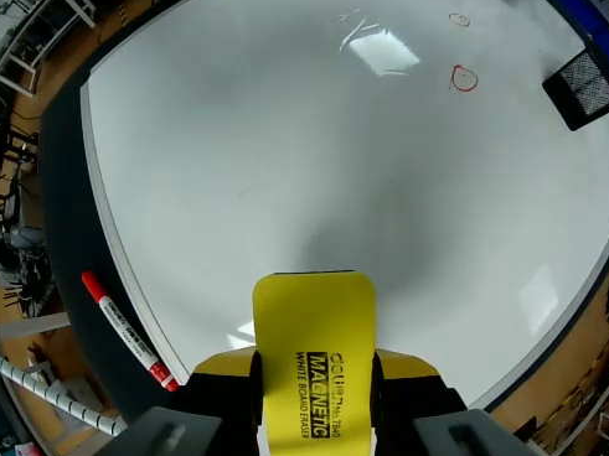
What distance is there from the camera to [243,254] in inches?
7.25

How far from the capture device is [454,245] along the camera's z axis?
0.17m

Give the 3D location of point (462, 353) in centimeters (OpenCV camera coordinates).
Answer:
(12.6, 10.0, 16.4)

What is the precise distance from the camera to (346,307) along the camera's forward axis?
92 mm

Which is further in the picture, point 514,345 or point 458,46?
point 458,46

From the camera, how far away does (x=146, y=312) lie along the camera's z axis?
0.19 meters

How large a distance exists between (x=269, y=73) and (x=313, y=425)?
0.25 m

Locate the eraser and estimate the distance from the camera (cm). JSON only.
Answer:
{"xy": [313, 309], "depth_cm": 9.3}

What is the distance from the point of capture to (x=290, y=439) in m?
0.08

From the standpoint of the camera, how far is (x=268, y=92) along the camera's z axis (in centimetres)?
19.7

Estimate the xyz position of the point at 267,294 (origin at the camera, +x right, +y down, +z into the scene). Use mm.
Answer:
(-14, 25, 96)

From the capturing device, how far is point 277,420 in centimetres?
8.2

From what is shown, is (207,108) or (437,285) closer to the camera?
(437,285)

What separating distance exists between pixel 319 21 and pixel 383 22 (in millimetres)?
66

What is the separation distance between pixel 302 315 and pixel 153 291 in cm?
15.9

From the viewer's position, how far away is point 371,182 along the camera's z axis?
0.18 metres

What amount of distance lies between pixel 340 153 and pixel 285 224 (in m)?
0.07
